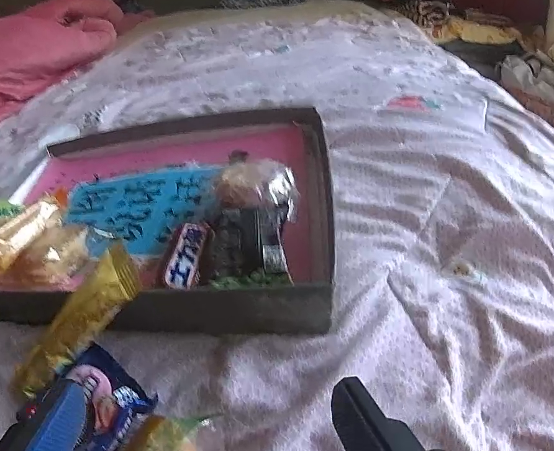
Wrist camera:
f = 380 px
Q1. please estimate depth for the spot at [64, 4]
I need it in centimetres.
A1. In this image, the depth of the spot at [64, 4] is roughly 97 centimetres.

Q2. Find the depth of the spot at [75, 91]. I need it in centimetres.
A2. The spot at [75, 91] sits 66 centimetres from the camera.

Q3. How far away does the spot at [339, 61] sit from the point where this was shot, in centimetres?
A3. In camera coordinates, the spot at [339, 61] has a depth of 62 centimetres.

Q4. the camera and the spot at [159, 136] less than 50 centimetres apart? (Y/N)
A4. Y

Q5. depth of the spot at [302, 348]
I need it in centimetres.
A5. The spot at [302, 348] appears at a camera distance of 19 centimetres.

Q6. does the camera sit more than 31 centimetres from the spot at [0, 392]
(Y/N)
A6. N

